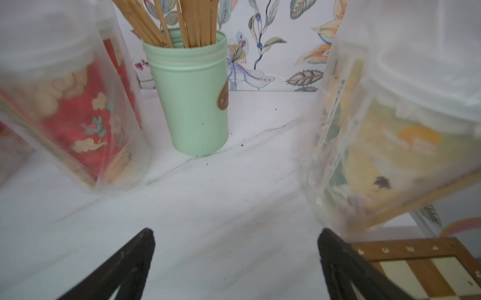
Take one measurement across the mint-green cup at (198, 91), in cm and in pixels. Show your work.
True size ≈ 9.3 cm
Edge pixels: (157, 92), (228, 91)
Apparent size = √((228 - 157)² + (92 - 91)²) = 71 px
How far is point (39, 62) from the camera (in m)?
0.126
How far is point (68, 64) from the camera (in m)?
0.138
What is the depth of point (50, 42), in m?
0.126
